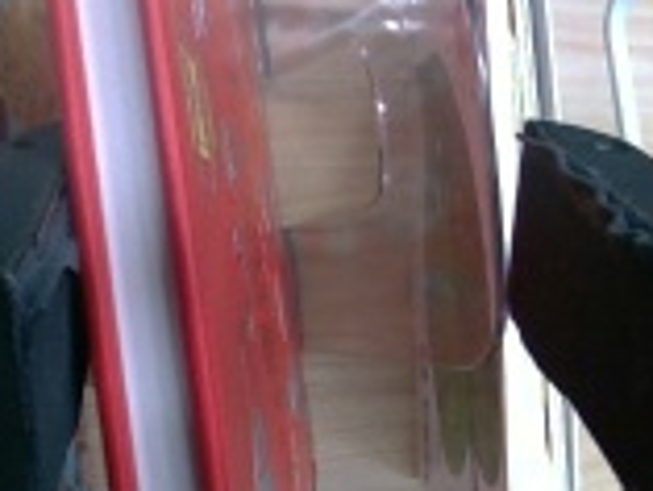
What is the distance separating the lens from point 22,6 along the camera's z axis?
25.5 cm

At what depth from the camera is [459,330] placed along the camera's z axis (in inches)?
9.70

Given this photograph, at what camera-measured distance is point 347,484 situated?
0.347 metres

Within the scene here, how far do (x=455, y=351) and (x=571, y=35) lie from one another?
0.392 feet

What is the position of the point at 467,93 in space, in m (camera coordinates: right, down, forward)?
(0.036, -0.040, 0.240)

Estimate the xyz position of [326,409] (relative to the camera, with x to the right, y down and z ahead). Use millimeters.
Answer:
(-1, 60, 344)

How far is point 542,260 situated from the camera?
4.11 inches

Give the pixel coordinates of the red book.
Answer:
(180,197)

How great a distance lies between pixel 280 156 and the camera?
0.342 m

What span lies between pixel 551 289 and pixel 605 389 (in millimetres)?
14

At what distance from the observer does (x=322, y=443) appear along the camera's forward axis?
0.343 meters

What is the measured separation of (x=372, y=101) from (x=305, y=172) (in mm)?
41

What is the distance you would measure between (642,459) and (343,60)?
28.7 cm

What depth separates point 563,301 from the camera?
0.100 meters

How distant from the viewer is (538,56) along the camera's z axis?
23.4 centimetres
